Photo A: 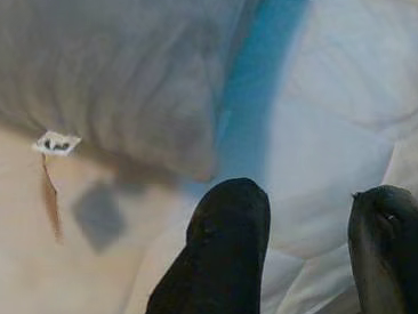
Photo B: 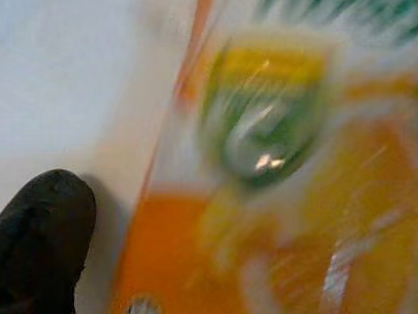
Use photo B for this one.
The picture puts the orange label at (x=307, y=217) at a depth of 6.3 cm.
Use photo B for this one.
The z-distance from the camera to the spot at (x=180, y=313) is 6.4 cm.
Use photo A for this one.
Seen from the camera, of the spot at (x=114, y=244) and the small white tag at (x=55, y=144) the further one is the spot at (x=114, y=244).
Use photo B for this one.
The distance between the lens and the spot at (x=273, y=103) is 6.5 cm.
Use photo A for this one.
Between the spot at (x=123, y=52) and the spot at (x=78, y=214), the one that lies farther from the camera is the spot at (x=78, y=214).
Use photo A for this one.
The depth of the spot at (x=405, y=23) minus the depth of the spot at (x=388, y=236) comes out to 25.8 cm.
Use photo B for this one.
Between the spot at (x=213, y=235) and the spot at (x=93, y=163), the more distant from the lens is the spot at (x=93, y=163).
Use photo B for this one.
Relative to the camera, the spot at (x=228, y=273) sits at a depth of 6.3 cm.
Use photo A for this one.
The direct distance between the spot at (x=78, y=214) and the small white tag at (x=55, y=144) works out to 8.4 cm.
